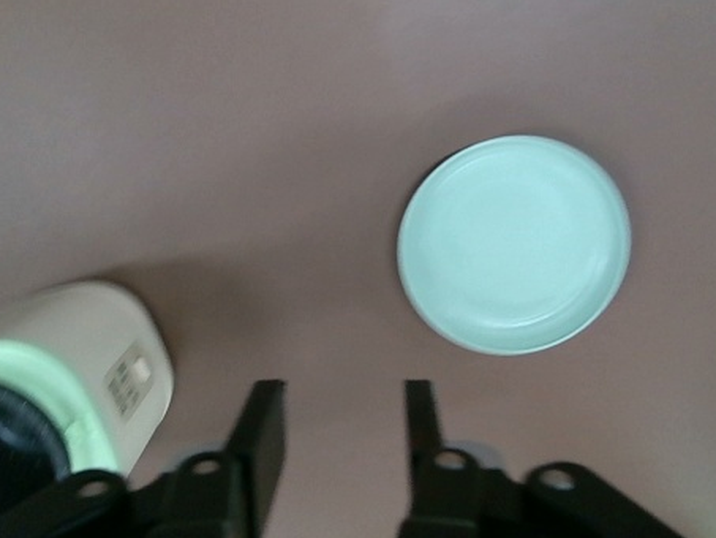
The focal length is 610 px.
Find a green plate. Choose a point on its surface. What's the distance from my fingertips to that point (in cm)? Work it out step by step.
Where the fingertips would meet: at (348, 397), depth ≈ 15.5 cm
Green plate: at (514, 241), depth ≈ 54.9 cm
Ahead = object depth - fingertip depth = 54.9 - 15.5 = 39.4 cm
Right of the fingertips ≈ 12.5 cm
Down from the fingertips ≈ -0.5 cm
Straight-line distance = √(ahead² + right² + down²) = √(39.4² + 12.5² + (-0.5)²) = 41.3 cm
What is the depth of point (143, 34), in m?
0.526
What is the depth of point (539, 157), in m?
0.527
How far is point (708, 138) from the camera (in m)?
0.532
